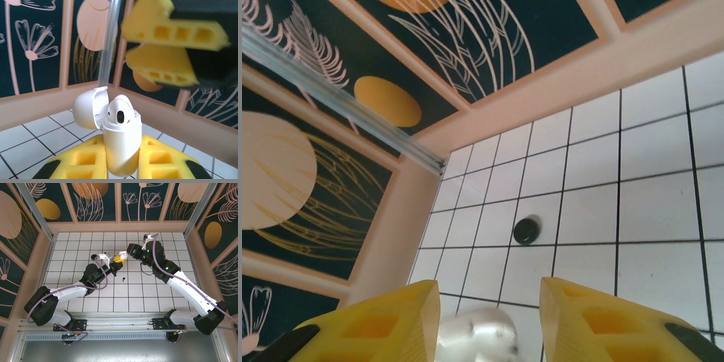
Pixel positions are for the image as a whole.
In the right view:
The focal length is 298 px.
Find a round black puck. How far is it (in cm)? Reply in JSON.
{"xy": [527, 230], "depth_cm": 52.5}
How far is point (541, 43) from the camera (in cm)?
51.8
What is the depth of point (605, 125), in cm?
53.6
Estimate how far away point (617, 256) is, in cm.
41.1
